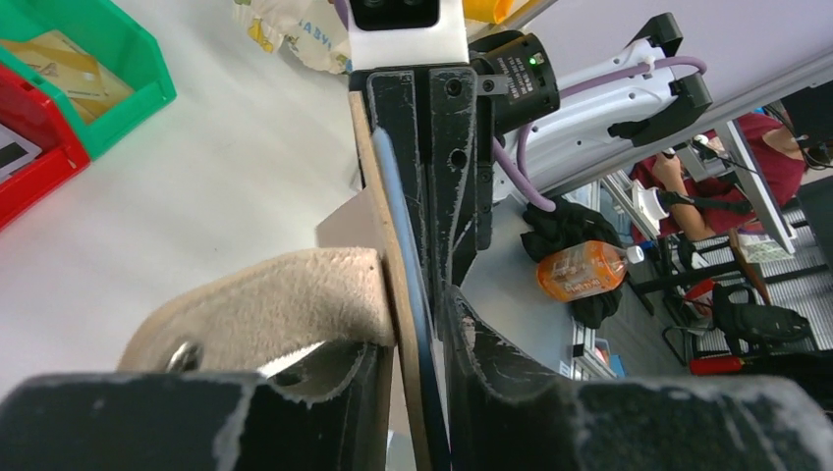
need width of the orange bottle
A. 3.9 inches
B. 2.5 inches

A

Determine the length of the orange bottle.
A. 14.9 inches
B. 8.0 inches

B

Depth reading at the green bin?
A. 24.5 inches
B. 16.3 inches

B

What's the range from the camera to the orange bottle?
A. 51.3 inches
B. 32.5 inches

B

